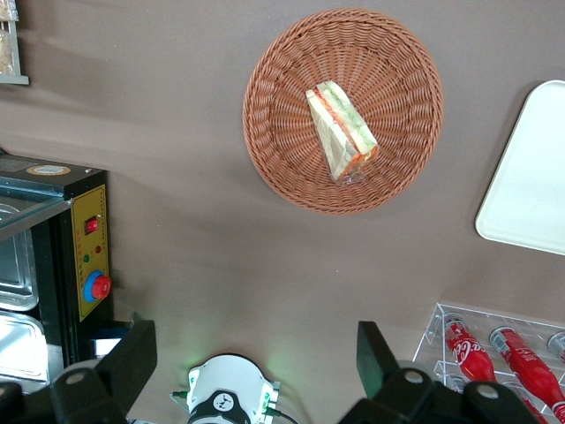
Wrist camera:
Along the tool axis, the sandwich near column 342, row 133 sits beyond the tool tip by 32 centimeters.
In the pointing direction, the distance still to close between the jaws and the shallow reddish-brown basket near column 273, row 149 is 42 centimeters.
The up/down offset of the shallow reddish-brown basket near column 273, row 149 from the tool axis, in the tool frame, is 9 centimeters up.
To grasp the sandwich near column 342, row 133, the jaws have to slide right.
